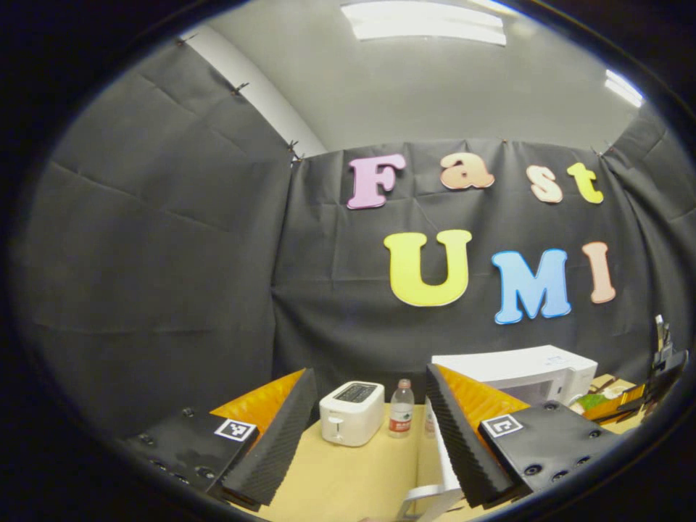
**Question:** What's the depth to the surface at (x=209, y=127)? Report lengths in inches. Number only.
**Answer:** 27.0

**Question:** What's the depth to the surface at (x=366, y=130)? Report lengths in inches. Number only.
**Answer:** 92.5

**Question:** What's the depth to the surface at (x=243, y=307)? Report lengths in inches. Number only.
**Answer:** 32.6

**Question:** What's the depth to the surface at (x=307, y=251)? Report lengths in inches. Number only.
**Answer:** 40.5

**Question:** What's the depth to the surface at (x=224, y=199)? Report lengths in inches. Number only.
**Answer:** 31.6

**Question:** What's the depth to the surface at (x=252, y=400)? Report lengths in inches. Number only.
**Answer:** 3.7

